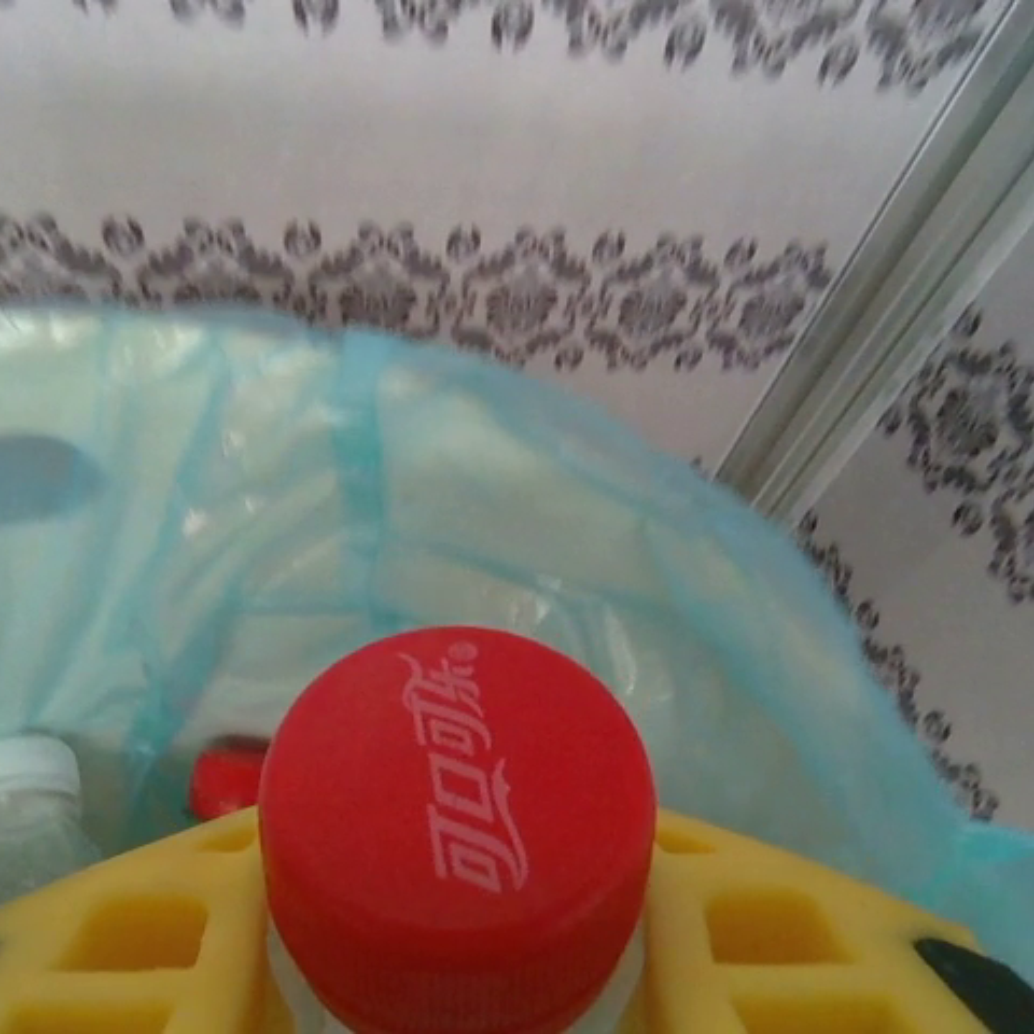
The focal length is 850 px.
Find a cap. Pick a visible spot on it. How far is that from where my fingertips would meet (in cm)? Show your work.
Where the fingertips would meet: at (458, 846), depth ≈ 9.3 cm
Cap: at (459, 806), depth ≈ 6.9 cm
Forward = object depth - fingertip depth = 6.9 - 9.3 = -2.4 cm
Right of the fingertips ≈ 0.0 cm
Down from the fingertips ≈ -1.3 cm
Total distance = sqrt(forward^2 + right^2 + down^2) = sqrt((-2.4)^2 + 0.0^2 + (-1.3)^2) = 2.7 cm
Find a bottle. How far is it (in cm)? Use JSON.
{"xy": [14, 791], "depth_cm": 22.9}
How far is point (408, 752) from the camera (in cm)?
7.3
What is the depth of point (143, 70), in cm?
24.3
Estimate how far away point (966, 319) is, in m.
0.35
